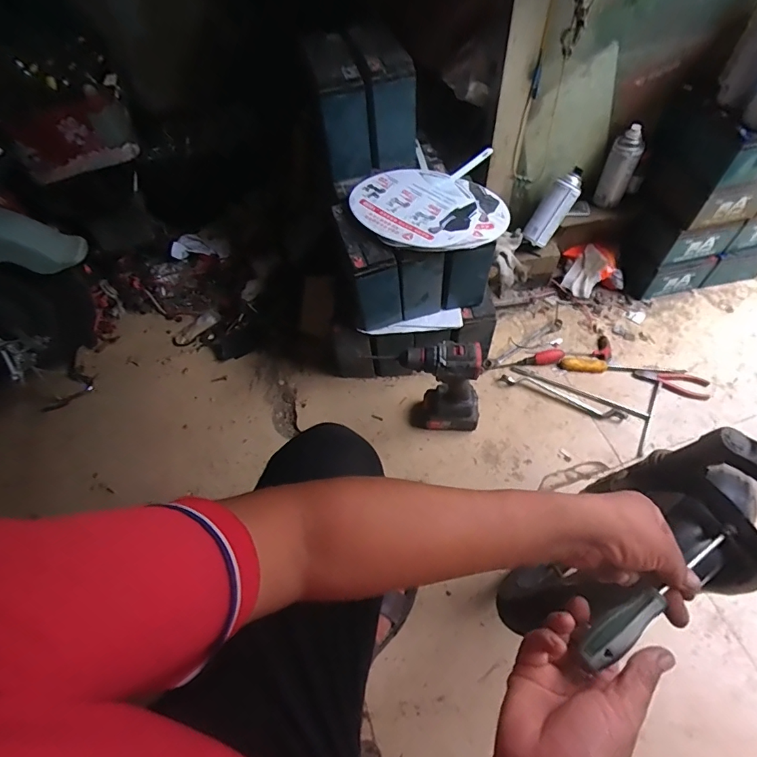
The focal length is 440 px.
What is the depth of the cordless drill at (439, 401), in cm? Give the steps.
Opposite edges: (443, 340), (443, 430)
Actual size across the line of sight ≈ 17.1 cm
Apparent size = 430 - 340 = 90 px
Distance from the camera = focal length · actual size / apparent size = 440 · 17.1 / 90 = 83.6 cm
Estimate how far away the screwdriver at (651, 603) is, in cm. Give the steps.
Opposite edges: (582, 662), (726, 535)
Actual size across the line of sight ≈ 17.2 cm
Apparent size = √((726 - 582)² + (662 - 535)²) = 192 px
Distance from the camera = focal length · actual size / apparent size = 440 · 17.2 / 192 = 39.4 cm
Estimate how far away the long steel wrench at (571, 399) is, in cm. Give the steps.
Opposite edges: (505, 375), (623, 420)
Actual size across the line of sight ≈ 26.7 cm
Apparent size = √((623 - 505)² + (420 - 375)²) = 126 px
Distance from the camera = focal length · actual size / apparent size = 440 · 26.7 / 126 = 93.2 cm
